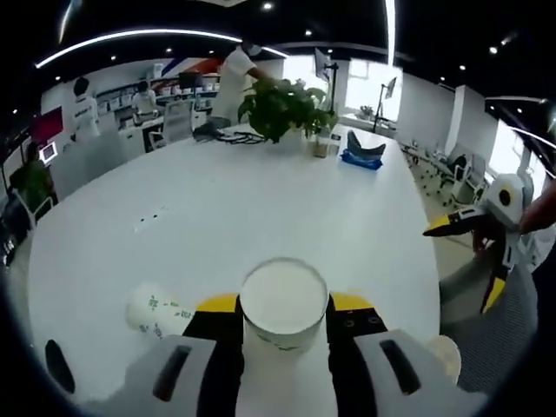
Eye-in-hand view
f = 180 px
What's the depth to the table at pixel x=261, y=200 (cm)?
43.7

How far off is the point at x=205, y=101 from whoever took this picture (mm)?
4356

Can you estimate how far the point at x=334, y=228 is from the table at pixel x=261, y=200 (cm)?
18.4

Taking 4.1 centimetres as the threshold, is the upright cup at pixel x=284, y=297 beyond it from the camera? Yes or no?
yes

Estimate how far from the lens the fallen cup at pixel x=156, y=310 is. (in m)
0.135

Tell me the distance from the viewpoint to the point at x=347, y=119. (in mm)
3098

